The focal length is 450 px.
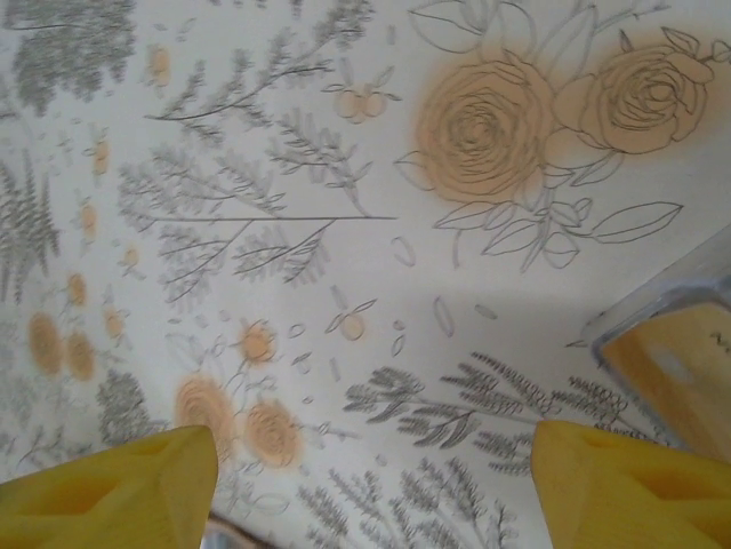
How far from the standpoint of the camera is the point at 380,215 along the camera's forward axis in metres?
0.150

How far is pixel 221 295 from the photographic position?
19.3cm

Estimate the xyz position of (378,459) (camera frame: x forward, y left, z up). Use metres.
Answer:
(0.160, -0.003, -0.066)

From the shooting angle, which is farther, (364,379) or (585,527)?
(364,379)

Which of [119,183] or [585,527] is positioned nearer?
[585,527]

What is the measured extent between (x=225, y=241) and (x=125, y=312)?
0.280 feet

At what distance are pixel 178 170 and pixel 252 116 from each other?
0.162 ft

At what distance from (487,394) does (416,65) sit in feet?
0.343

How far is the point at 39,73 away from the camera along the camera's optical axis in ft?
0.824

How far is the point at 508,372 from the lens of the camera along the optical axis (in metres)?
0.133

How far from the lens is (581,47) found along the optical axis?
0.381ft

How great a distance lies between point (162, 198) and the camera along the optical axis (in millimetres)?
206

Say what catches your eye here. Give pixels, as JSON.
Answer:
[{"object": "tray", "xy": [657, 303]}]

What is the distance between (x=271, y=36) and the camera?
0.546 feet

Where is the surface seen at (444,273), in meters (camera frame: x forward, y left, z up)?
(0.141, -0.024, 0.000)

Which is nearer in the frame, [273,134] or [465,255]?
[465,255]

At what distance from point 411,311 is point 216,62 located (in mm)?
130

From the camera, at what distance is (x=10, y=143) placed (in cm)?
27.5
